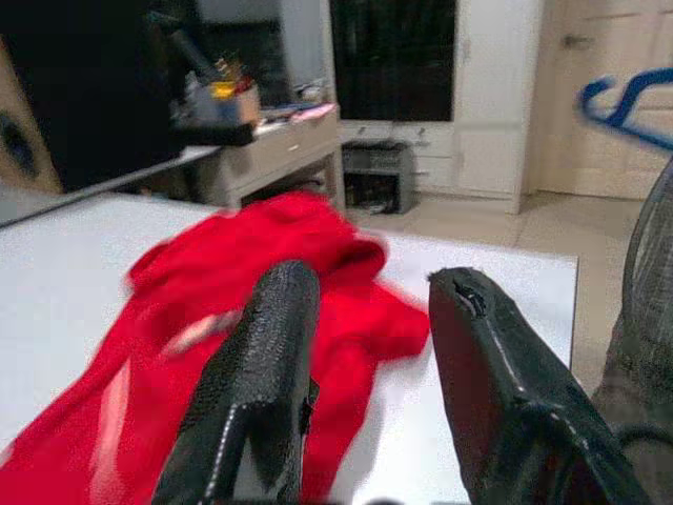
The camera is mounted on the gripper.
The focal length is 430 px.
Q1. Tell me the distance from the viewpoint to the spot at pixel (188, 341). [meters] Round it.
A1. 0.28

Q2. In this image, is the spot at pixel (233, 306) over 0.2 m away from the camera? Reply YES or NO.
A2. YES.

Q3. At what distance from the camera does the spot at pixel (264, 248) appear, in meters? Round it.
A3. 0.42

Q4. What's the range from the camera to the spot at pixel (307, 345), in meters? Round it.
A4. 0.07

Q5. What's the distance between the spot at pixel (190, 274) and the spot at pixel (233, 306), in meters? Round it.
A5. 0.08

Q6. Quick one: depth of the spot at pixel (190, 274), in meters? Round it.
A6. 0.36

